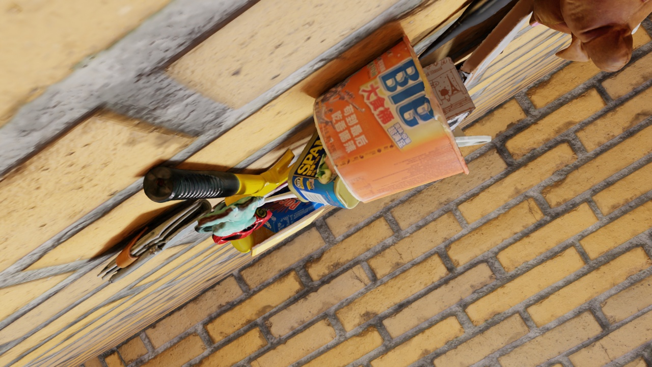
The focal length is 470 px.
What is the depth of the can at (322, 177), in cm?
59.1
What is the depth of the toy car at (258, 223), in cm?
76.5
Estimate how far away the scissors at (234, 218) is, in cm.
78.6
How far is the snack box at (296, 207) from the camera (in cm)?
90.5
